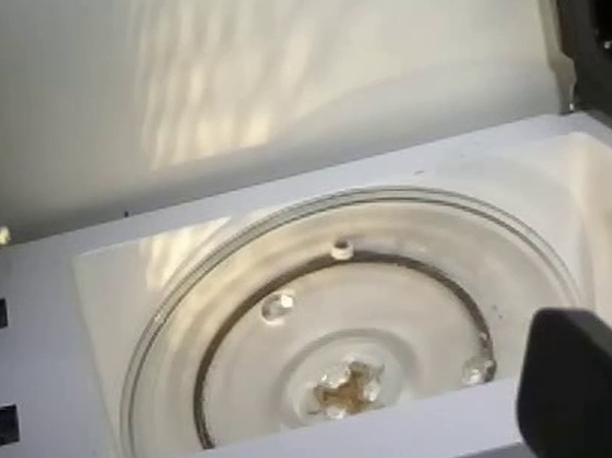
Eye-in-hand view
From the lens, point x=257, y=359 is about 0.605 m away.
Point x=438, y=328 appears at a camera distance of 0.630 m.
The camera sees point x=140, y=90 at a depth of 0.552 m.
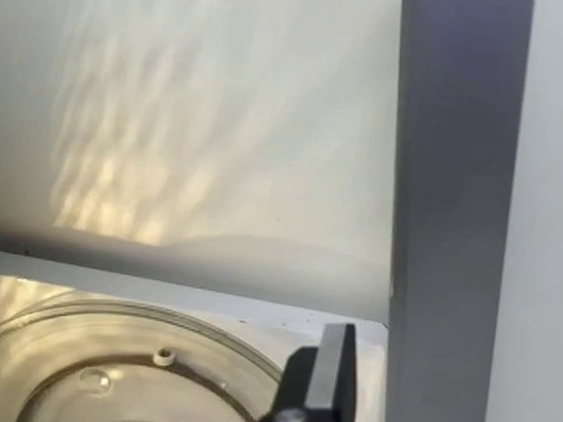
From the lens, point x=47, y=276 is about 0.455 m away.
Point x=200, y=179 appears at a camera distance of 0.447 m.
The camera sees point x=292, y=112 at a depth of 0.422 m.
